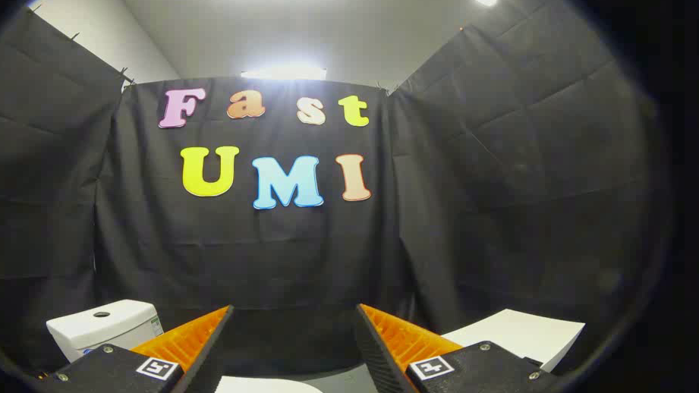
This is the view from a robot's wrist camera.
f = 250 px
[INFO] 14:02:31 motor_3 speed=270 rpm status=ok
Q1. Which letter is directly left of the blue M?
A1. The yellow U.

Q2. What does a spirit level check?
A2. Whether a surface is level or plumb.

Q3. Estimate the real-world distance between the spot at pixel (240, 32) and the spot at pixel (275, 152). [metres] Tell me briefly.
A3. Estimated: 2.380 m.

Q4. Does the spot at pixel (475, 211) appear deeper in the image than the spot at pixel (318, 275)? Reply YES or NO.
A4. NO

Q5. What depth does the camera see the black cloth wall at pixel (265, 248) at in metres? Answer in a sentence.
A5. It's roughly 1.106 m from the lens.

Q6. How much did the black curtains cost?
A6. Can't tell from the photo.

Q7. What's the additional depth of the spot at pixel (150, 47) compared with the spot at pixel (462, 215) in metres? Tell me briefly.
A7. 0.765 m more distance.

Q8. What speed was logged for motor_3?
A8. 270 rpm.

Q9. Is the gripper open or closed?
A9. Open.

